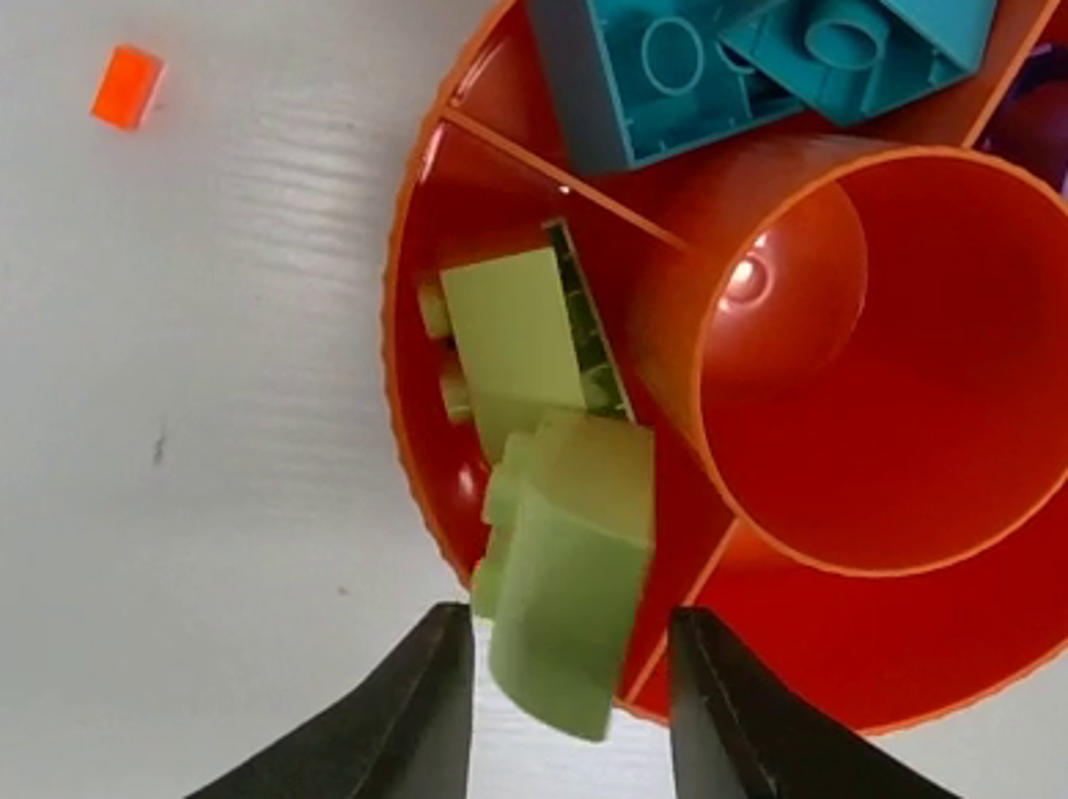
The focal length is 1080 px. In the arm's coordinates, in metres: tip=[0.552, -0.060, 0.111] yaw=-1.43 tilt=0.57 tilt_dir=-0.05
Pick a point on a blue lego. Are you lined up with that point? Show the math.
Blue lego: at (857, 4)
Spot straight below the gripper: (568, 620)
Error right in the image ≈ 0.052 m
Error up in the image ≈ 0.084 m
Image right, in the arm's axes = (cos(yaw), sin(yaw)) = (cos(-1.43), sin(-1.43)) = (0.140, -0.990)
Image up, in the arm's axes = (-sin(yaw), cos(yaw)) = (0.990, 0.140)
Move = error right · image right + error up · image up = 0.052 · (0.140, -0.990) + 0.084 · (0.990, 0.140) = (0.090, -0.040) m
New position = tip + move = (0.552, -0.060) + (0.090, -0.040) = (0.642, -0.100) m
Length of the move = √(0.090² + (-0.040)²) = 0.098 m
Lined up (within 0.02 m)? 0.098 ≥ 0.02, so no
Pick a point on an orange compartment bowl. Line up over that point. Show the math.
Orange compartment bowl: at (863, 325)
Spot straight below the gripper: (568, 620)
Error right in the image ≈ 0.077 m
Error up in the image ≈ 0.024 m
Image right, in the arm's axes = (cos(yaw), sin(yaw)) = (cos(-1.43), sin(-1.43)) = (0.140, -0.990)
Image up, in the arm's axes = (-sin(yaw), cos(yaw)) = (0.990, 0.140)
Move = error right · image right + error up · image up = 0.077 · (0.140, -0.990) + 0.024 · (0.990, 0.140) = (0.035, -0.073) m
New position = tip + move = (0.552, -0.060) + (0.035, -0.073) = (0.587, -0.133) m
Length of the move = √(0.035² + (-0.073)²) = 0.081 m
Lined up to begin with (within 0.02 m)? 0.081 ≥ 0.02, so no
